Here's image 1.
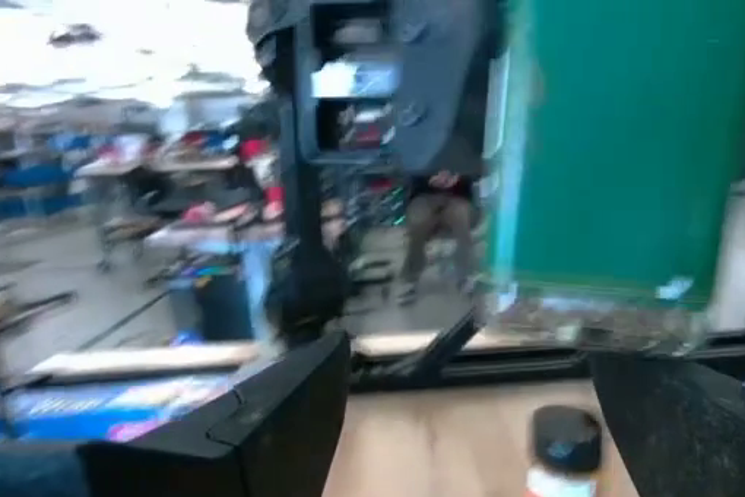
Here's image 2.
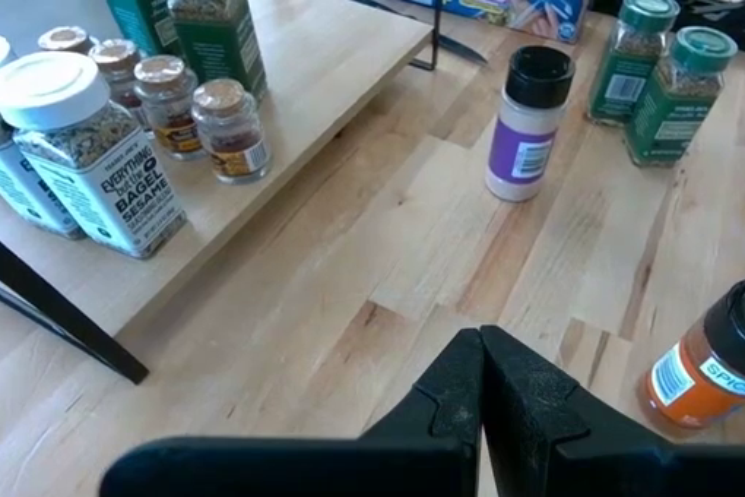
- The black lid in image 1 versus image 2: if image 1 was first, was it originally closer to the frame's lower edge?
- Yes.
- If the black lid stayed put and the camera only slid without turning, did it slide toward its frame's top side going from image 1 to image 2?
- No.
